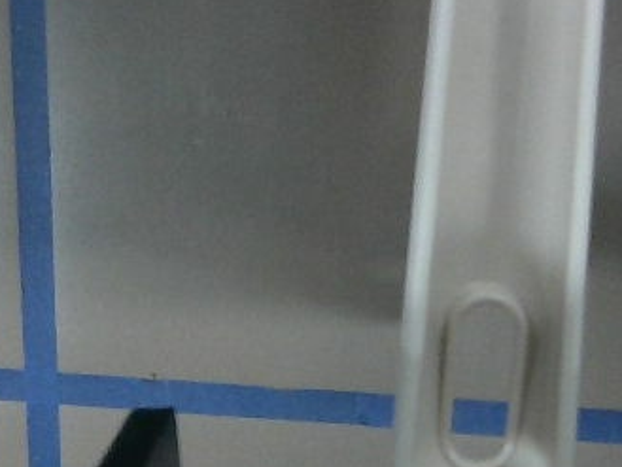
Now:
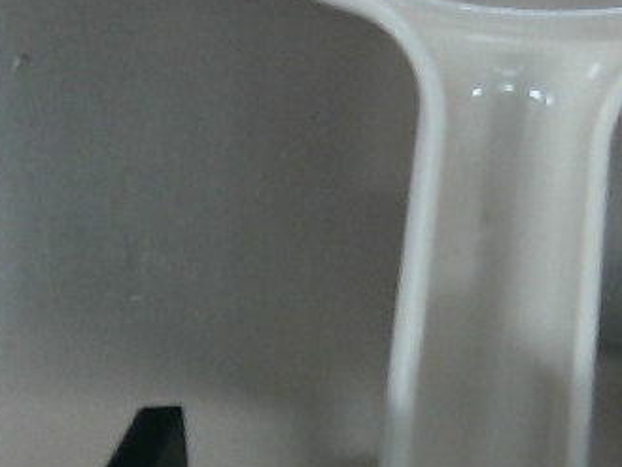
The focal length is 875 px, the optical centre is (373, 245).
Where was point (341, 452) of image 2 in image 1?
[384, 275]
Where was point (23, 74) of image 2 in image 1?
out of view
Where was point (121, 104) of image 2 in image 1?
out of view
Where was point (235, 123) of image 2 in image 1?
out of view
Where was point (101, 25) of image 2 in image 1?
out of view
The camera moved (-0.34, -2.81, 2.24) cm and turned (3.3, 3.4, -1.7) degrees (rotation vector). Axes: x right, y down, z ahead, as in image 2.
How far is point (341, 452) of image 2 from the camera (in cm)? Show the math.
Same point in image 1: (384, 275)
Lens distortion: small
With the camera's turn undone = (384, 275) rotated by (-3.3, -3.4, 1.7) degrees = (330, 325)
Shift in y = 325 - 452 = -127 px
Pixels from centre = 325 - 245 = 80 px
Depth = (focal length × move down - pixels from centre × move ahead) / shift = (875 × (-2.81) - 80 × 2.24) / (-127) = (-2458.75 - 179.2) / (-127) = -2637.95 / (-127) = 20.8 cm
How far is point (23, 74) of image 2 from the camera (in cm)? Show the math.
Same point in image 1: out of view, so can't triangulate
Depth ≈ 20.7 cm
